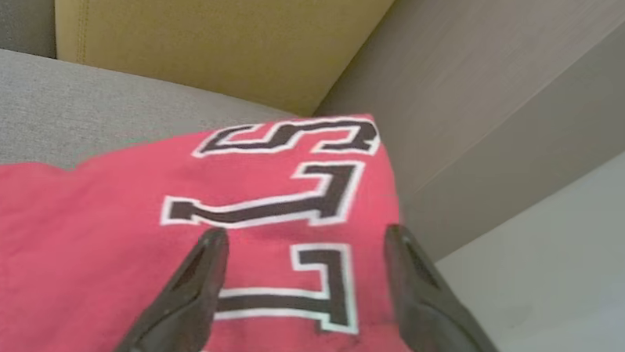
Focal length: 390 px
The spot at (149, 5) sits 0.340 metres from the camera.
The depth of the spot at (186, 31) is 0.364 metres.
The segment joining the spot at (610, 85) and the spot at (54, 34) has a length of 0.520 metres.
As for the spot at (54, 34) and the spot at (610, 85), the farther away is the spot at (54, 34).
